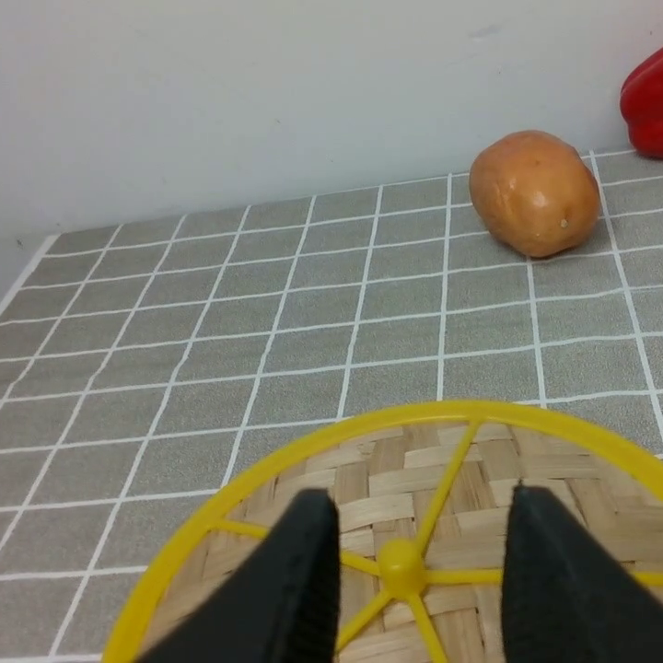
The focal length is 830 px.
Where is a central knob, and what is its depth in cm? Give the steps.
Pixel: (401, 560)
Edge pixels: (395, 539), (408, 597)
Span in the image = √((408 - 395)² + (597 - 539)²) = 59 px
Physical span ≈ 1.9 cm
Distance from the camera = focal length · physical span / span in the image = 830 · 1.9 / 59 = 26.7 cm
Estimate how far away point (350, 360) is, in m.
0.412
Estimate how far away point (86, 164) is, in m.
0.566
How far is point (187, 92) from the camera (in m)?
0.534
